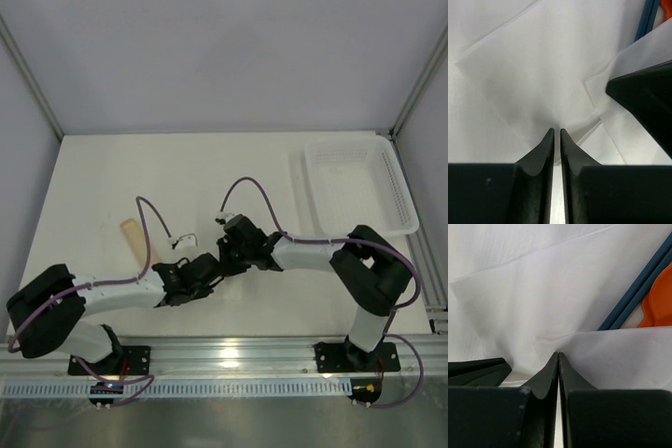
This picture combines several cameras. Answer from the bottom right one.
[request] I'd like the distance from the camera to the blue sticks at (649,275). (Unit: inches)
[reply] 4.2 inches
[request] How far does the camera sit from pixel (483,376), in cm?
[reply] 14.6 centimeters
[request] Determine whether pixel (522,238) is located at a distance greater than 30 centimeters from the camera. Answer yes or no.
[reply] No
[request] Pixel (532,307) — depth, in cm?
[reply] 14.9 centimeters
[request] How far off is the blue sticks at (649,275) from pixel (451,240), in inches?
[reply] 6.7 inches
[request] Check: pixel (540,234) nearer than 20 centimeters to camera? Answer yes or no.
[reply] Yes
